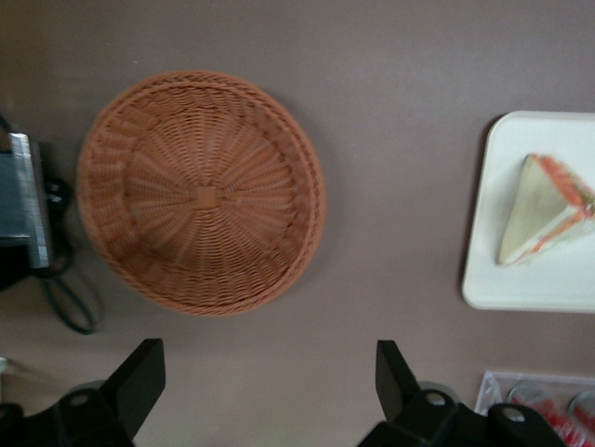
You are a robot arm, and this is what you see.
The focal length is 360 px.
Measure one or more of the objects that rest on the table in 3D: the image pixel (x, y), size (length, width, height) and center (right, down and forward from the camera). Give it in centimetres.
brown wicker basket: [200, 190]; [28.4, 28.3, 6.0]; [-11.4, -3.0, 45.4] cm

